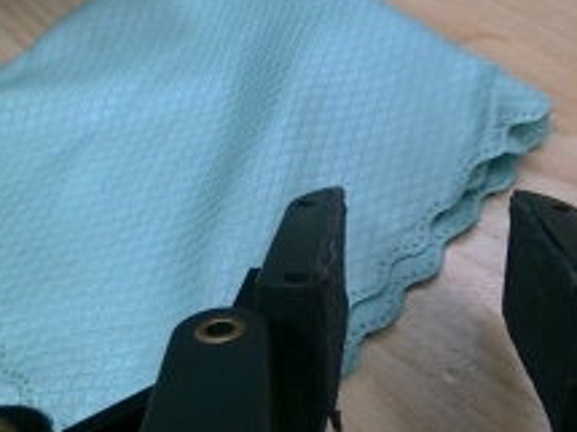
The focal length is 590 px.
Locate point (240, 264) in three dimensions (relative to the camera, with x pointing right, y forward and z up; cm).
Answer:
(-1.0, 13.0, -1.0)

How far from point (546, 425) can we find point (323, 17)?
0.355 feet

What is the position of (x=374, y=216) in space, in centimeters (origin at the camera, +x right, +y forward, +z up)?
(1.9, 12.9, 0.0)

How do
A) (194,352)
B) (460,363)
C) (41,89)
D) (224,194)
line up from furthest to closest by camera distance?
(41,89) → (224,194) → (460,363) → (194,352)

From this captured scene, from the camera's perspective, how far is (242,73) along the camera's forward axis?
0.517ft

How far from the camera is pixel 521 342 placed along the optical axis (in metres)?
0.084

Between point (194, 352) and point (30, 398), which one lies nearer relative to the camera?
point (194, 352)

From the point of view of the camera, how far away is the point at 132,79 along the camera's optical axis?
16.7 cm

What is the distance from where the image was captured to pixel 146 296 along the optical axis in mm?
132

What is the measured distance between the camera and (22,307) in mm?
137

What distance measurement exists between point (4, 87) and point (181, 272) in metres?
0.080

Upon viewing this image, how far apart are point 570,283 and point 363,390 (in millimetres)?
55

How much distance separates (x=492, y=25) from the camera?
153 millimetres

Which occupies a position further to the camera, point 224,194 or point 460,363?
point 224,194

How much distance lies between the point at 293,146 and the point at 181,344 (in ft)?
0.231

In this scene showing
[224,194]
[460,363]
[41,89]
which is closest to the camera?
[460,363]

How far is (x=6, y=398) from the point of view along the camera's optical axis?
0.127 m

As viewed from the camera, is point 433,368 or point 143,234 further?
point 143,234

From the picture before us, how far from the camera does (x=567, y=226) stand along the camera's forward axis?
77mm

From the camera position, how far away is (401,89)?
0.134m

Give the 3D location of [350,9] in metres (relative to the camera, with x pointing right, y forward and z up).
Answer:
(0.016, 0.148, 0.053)

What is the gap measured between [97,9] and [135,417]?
0.138m

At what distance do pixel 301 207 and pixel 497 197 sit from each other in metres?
0.055
